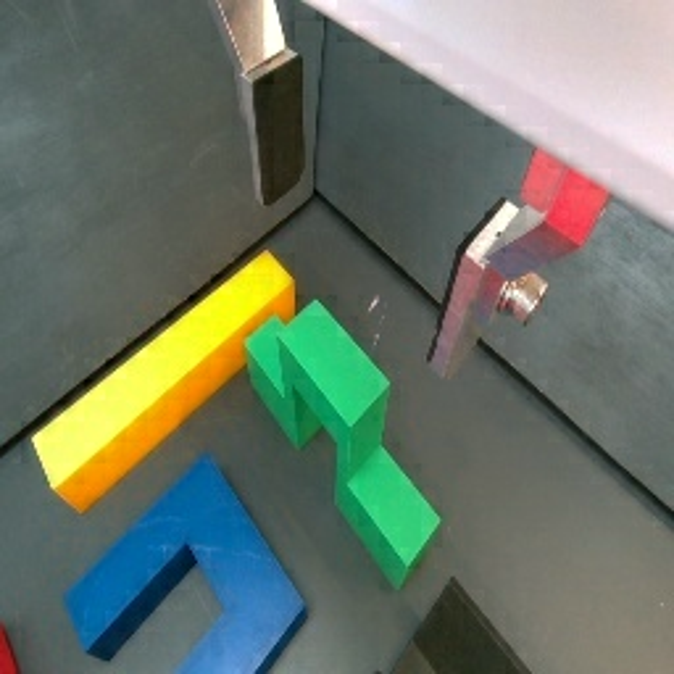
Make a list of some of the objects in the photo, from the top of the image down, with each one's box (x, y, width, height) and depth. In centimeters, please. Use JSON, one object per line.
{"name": "yellow rectangular block", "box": [32, 253, 263, 260], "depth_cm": 27.6}
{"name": "green block", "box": [245, 303, 195, 284], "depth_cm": 22.4}
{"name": "blue angular block", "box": [66, 455, 239, 219], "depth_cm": 25.6}
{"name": "dark gray block", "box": [392, 579, 137, 95], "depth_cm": 23.1}

